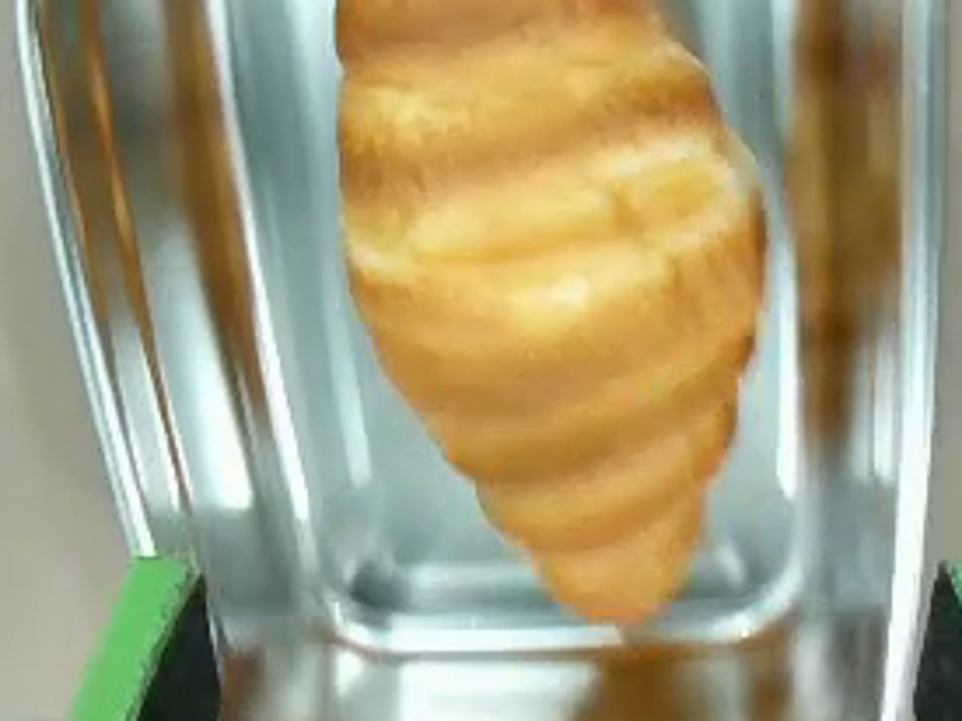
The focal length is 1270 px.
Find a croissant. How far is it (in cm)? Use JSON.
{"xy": [547, 264], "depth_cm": 18.6}
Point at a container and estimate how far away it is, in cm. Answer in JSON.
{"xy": [71, 243], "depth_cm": 17.7}
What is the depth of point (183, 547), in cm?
20.8
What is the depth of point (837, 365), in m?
0.223
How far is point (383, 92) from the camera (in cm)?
18.8
